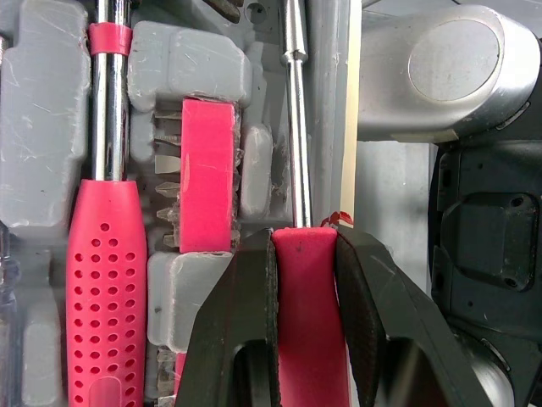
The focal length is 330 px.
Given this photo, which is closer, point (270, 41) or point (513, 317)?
point (270, 41)

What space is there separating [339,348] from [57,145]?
9.4 centimetres

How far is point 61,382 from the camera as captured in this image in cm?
10.1

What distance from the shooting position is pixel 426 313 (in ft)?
0.206

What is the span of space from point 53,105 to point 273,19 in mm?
70

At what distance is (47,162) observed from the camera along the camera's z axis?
0.294 feet

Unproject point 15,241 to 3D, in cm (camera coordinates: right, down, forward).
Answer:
(-7.5, 1.0, 9.3)

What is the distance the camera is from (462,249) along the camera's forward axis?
0.751 ft

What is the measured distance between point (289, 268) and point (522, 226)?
0.180 meters

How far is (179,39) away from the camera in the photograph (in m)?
0.096

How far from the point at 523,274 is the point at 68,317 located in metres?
0.231

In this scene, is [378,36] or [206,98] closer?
[206,98]

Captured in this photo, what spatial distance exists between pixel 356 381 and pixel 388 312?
23 millimetres

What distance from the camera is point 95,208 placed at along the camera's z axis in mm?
90

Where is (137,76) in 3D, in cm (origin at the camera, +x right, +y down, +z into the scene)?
(-3.9, -3.6, 9.2)

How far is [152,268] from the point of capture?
0.326ft

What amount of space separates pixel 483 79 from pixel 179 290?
0.723ft

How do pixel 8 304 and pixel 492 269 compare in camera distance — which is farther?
pixel 492 269

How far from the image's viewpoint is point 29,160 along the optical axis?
88 mm

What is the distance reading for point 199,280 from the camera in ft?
0.320

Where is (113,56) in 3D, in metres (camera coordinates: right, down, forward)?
(-0.046, -0.042, 0.092)
